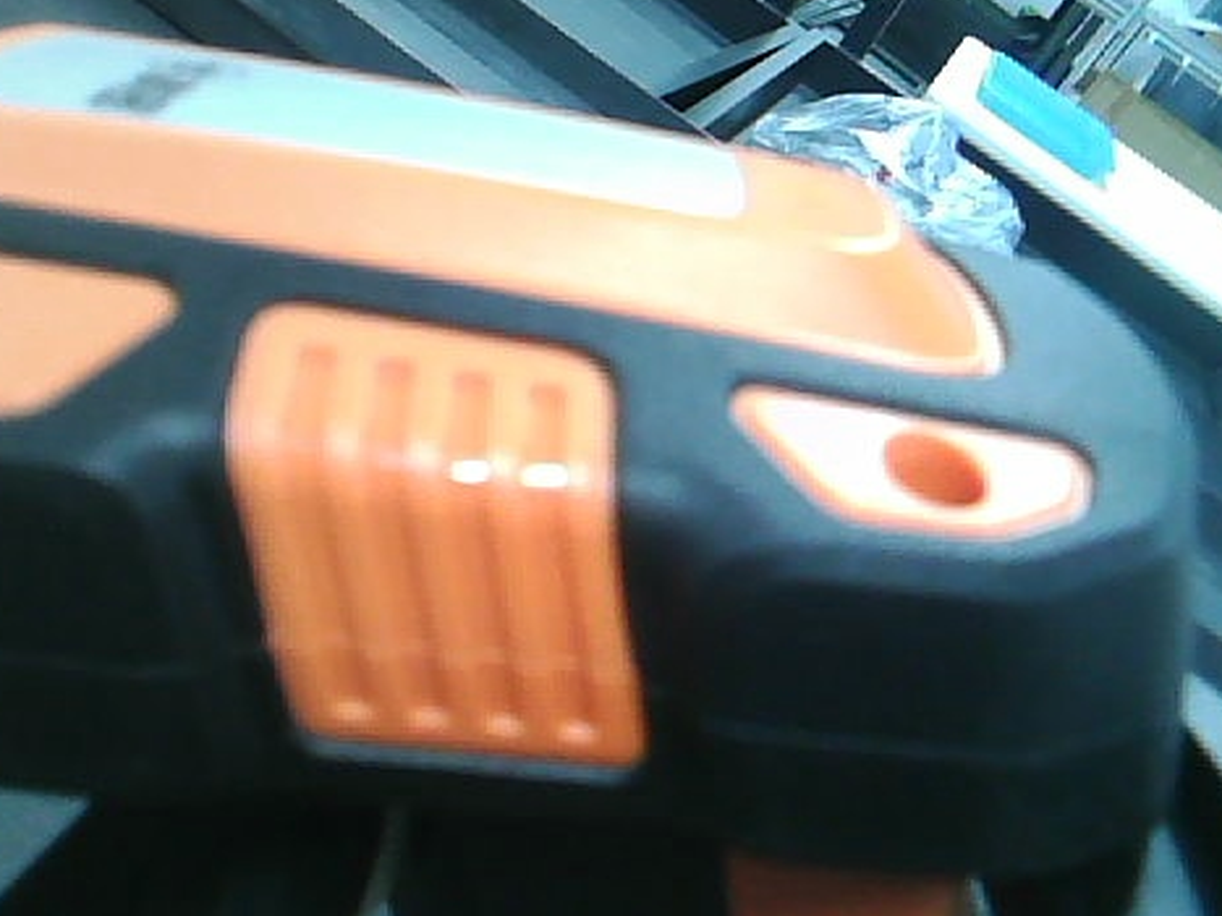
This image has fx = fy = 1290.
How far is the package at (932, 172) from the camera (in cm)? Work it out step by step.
Actual span ~ 28.9 cm
Endpoints: (806, 104), (1022, 222)
Span in pixels = sqrt((1022 - 806)**2 + (222 - 104)**2) = 246 px
Distance from the camera = focal length * actual span / span in pixels = 1290 * 28.9 / 246 = 151.5 cm
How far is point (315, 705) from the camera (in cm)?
6.8
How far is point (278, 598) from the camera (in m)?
0.064
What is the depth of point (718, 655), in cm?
6.4
